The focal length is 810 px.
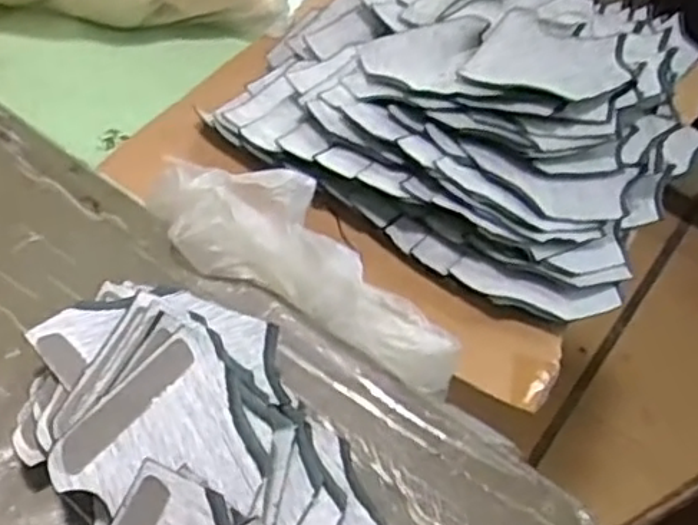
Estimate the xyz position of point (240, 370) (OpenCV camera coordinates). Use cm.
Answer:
(-6.0, 6.0, 43.4)

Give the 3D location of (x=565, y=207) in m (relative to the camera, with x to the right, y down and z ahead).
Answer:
(0.156, -0.039, 0.621)

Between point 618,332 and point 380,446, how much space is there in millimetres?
1164

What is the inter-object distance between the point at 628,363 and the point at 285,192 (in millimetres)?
1145

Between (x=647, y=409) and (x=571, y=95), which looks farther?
(x=647, y=409)

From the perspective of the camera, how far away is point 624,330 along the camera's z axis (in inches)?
59.86

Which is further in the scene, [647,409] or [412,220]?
[647,409]

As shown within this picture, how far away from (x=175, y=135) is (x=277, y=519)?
346mm

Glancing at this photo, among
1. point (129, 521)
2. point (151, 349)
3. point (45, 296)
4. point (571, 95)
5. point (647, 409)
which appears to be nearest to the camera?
point (129, 521)

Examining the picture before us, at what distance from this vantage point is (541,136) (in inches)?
24.73

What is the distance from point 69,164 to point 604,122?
0.394 m

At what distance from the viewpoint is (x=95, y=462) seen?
1.266 feet

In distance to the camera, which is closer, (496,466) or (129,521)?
(129,521)

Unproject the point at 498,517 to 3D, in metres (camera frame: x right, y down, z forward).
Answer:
(0.081, 0.140, 0.444)

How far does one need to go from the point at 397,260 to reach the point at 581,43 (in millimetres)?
228

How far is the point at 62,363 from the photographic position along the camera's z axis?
16.93 inches

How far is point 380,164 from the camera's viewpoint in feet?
2.005

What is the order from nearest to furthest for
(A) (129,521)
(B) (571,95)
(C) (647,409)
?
1. (A) (129,521)
2. (B) (571,95)
3. (C) (647,409)

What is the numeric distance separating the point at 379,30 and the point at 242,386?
1.327 ft

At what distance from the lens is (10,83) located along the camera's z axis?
696mm

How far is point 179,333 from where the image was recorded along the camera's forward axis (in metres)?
0.427

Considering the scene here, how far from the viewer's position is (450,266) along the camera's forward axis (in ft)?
1.955

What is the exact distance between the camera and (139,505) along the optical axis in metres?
0.378
